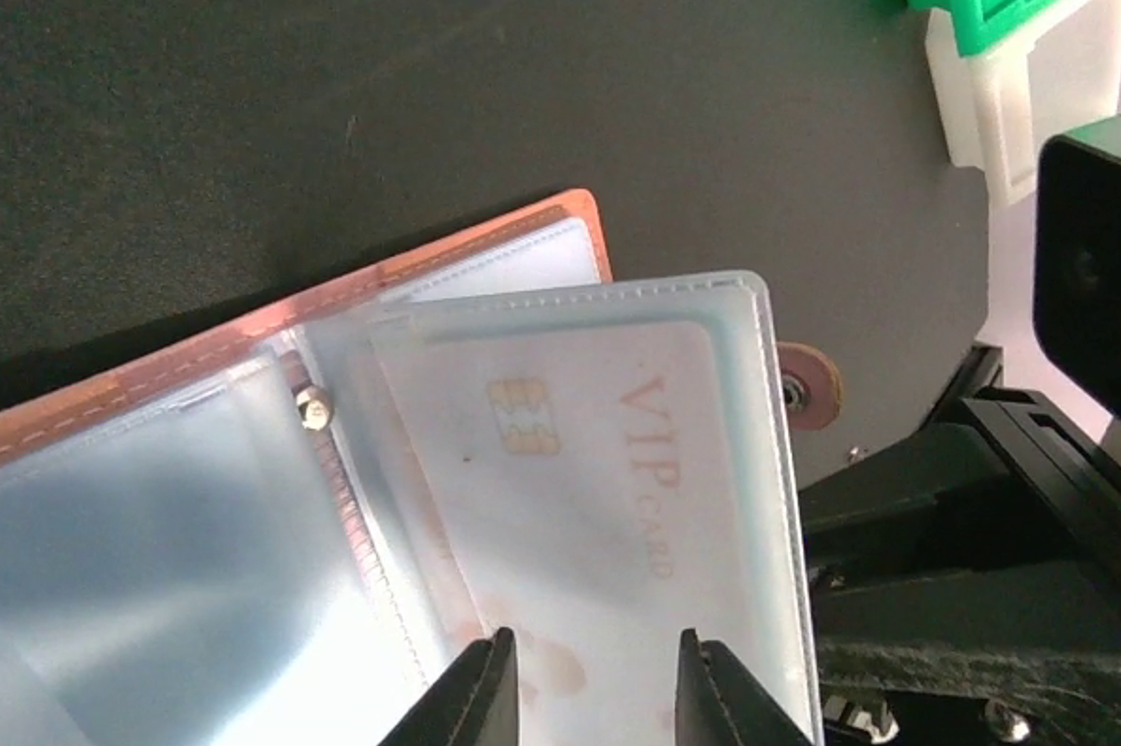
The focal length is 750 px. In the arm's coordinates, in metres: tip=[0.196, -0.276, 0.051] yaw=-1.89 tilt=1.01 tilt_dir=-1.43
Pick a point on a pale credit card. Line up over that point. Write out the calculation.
Pale credit card: pixel (592, 473)
Going straight down, the gripper lands at: (418, 624)
Gap right in the image: about 0.001 m
Gap up in the image: about 0.027 m
Image right, in the arm's axes = (cos(yaw), sin(yaw)) = (cos(-1.89), sin(-1.89)) = (-0.314, -0.949)
Image up, in the arm's axes = (-sin(yaw), cos(yaw)) = (0.949, -0.314)
Move = gap right * image right + gap up * image up = 0.001 * (-0.314, -0.949) + 0.027 * (0.949, -0.314) = (0.025, -0.009) m
Target = tip + move = (0.196, -0.276) + (0.025, -0.009) = (0.221, -0.285) m
Length of the move = sqrt(0.025^2 + (-0.009)^2) = 0.027 m
Lined up before moving (within 0.02 m)? 0.027 >= 0.02, so no
